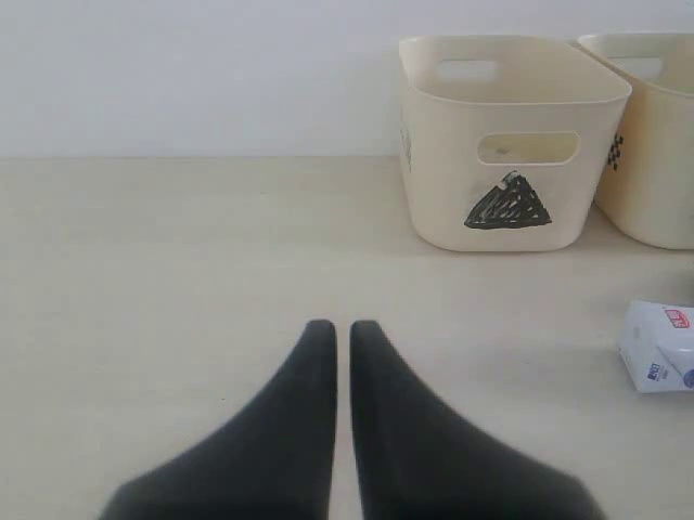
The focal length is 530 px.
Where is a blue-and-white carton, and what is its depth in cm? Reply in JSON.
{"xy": [658, 347], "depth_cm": 30.3}
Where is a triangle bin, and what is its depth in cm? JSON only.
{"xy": [510, 142], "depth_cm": 46.9}
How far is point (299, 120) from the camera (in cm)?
63.3
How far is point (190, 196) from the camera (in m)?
0.566
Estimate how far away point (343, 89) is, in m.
0.612
